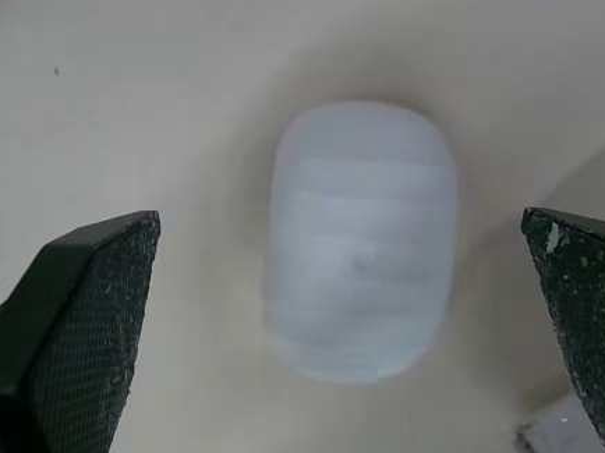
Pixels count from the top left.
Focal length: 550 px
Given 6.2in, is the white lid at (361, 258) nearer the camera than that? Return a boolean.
True
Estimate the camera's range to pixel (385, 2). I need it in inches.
4.6in.
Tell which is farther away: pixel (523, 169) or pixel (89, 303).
Pixel (523, 169).
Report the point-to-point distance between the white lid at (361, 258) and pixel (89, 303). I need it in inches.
2.5in.
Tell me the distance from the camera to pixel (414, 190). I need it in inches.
4.6in.
